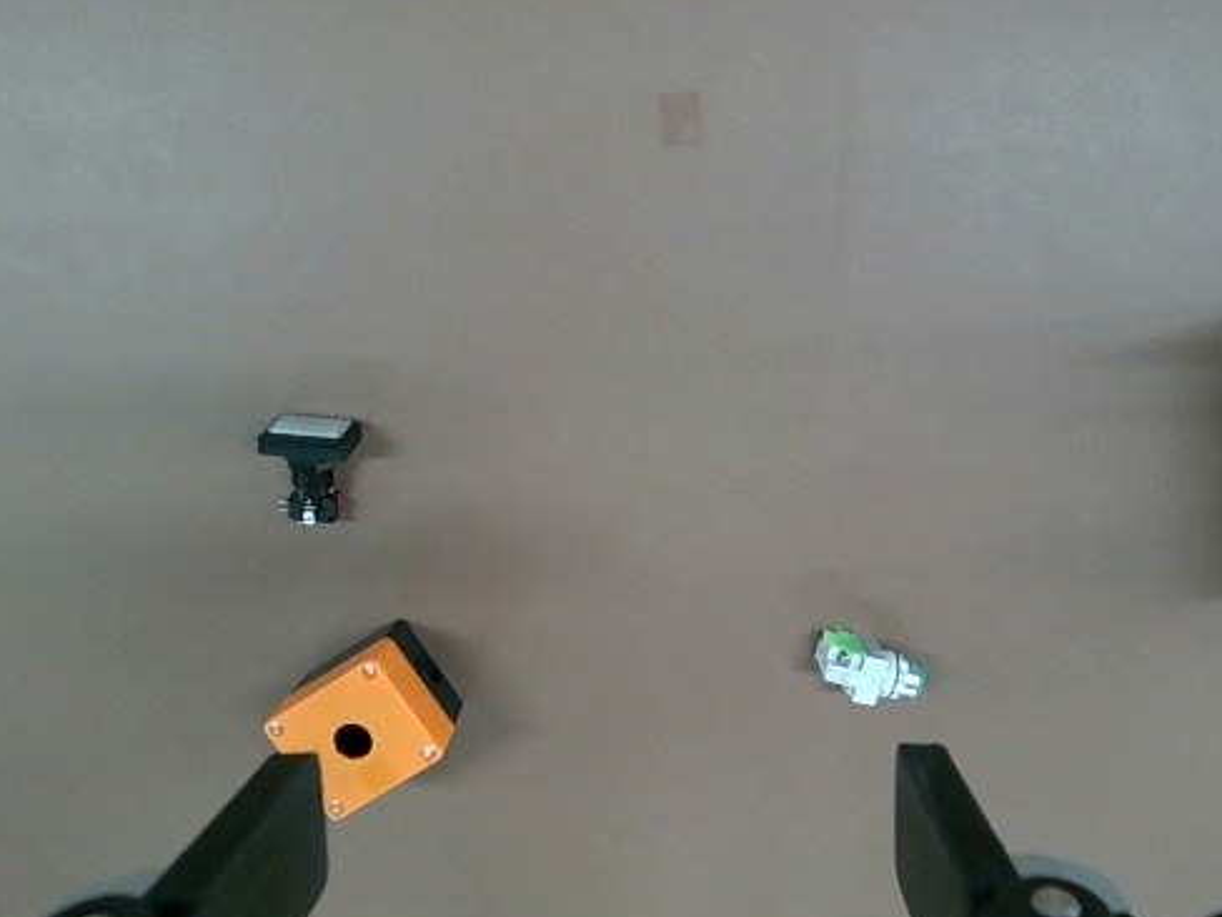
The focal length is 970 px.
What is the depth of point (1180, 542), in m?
0.60
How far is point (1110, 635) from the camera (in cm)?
60.9
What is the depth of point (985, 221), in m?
0.56
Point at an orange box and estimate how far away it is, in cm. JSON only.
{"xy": [376, 712], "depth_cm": 53.9}
